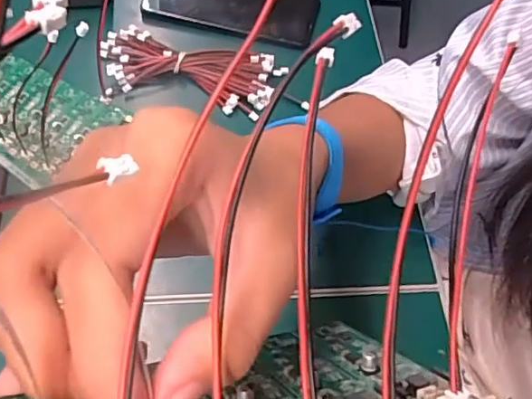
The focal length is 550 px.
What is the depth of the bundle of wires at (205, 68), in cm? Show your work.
Edge pixels: (100, 54), (273, 88)
True size ≈ 15.0 cm
Size in pixels = √((273 - 100)² + (88 - 54)²) = 176 px
Depth = focal length · true size / size in pixels = 550 · 15.0 / 176 = 46.9 cm
